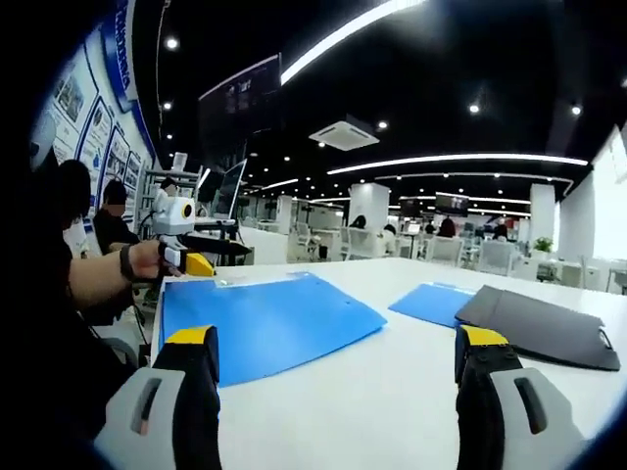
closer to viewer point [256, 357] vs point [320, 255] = point [256, 357]
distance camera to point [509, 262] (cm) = 185
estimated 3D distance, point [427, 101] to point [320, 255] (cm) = 414
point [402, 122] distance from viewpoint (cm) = 304
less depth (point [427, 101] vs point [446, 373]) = point [446, 373]
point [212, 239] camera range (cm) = 34
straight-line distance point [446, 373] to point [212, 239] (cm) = 43
